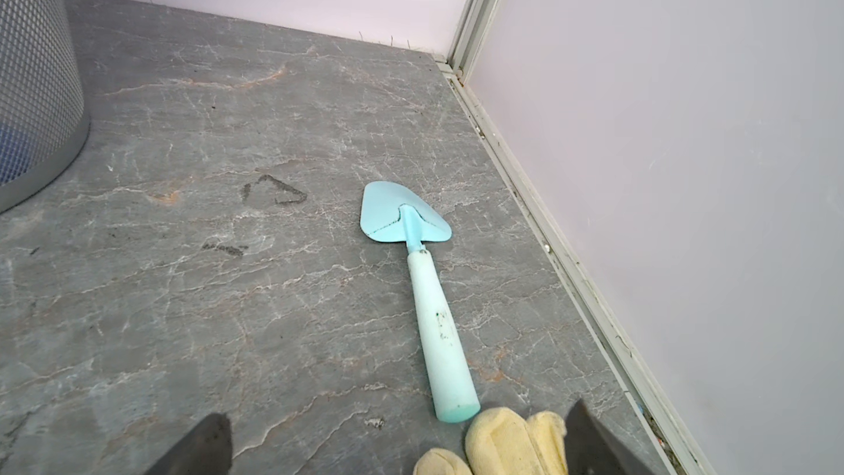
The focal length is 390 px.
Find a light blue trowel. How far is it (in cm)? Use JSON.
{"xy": [397, 217], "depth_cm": 29.5}
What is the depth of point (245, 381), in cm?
21.6
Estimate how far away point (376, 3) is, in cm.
56.6
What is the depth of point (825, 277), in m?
0.243
